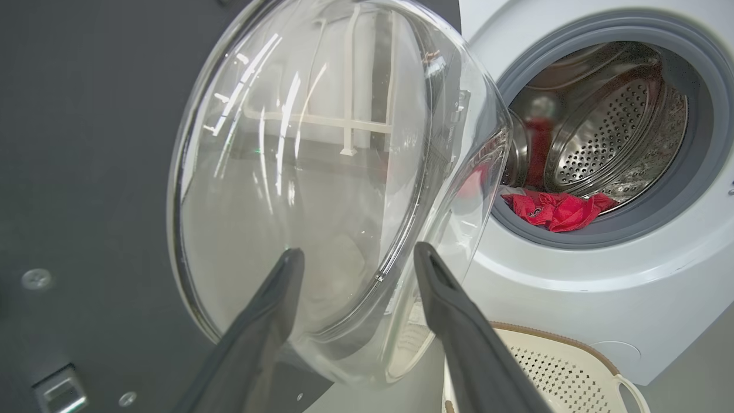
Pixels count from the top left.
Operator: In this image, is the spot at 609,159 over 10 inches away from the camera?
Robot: yes
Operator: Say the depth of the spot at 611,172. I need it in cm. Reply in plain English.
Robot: The spot at 611,172 sits 67.3 centimeters from the camera.
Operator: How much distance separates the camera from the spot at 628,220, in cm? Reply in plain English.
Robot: The z-distance from the camera to the spot at 628,220 is 43.7 centimeters.
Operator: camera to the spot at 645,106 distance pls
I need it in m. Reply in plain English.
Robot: The spot at 645,106 sits 0.600 meters from the camera.
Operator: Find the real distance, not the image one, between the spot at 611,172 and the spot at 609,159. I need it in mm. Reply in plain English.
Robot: A string stretched from the spot at 611,172 to the spot at 609,159 would measure 31 millimeters.
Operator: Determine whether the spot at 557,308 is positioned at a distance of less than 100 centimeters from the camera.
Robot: yes
